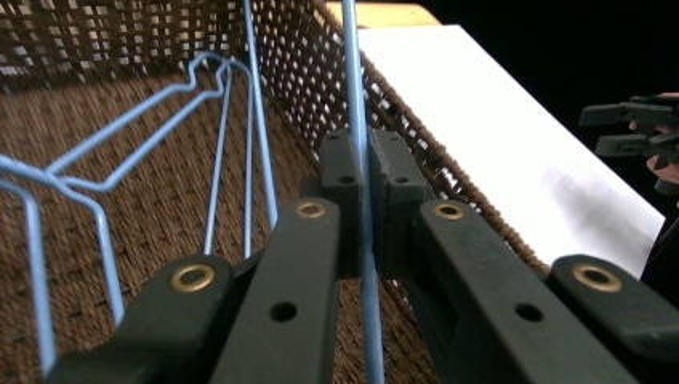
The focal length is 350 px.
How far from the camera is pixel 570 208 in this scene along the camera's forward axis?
47.1 cm

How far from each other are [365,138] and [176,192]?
0.18 meters

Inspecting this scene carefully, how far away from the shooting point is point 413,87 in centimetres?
48.9

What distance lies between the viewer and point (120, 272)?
20.6 centimetres

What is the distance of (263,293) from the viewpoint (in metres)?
0.06

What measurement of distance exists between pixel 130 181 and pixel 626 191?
70.4 cm

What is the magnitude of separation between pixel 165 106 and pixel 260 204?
11.7cm

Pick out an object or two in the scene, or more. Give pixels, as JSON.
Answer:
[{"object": "blue wire hanger", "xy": [357, 120]}]

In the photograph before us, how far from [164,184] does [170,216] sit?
2.7cm

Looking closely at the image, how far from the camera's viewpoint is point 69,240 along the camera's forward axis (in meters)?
0.20

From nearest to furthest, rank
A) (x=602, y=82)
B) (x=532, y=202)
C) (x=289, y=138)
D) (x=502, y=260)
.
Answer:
(x=502, y=260) < (x=289, y=138) < (x=532, y=202) < (x=602, y=82)

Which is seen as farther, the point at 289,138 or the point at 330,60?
the point at 289,138

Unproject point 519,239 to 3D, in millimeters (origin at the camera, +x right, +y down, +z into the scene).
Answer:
(100, 27, 191)

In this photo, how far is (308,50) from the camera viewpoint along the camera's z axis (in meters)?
0.28

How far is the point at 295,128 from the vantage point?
1.054 feet

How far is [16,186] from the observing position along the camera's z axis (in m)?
0.21

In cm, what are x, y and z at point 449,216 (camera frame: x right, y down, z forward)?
(2.5, 0.6, 7.8)

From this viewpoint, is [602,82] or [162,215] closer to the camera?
[162,215]
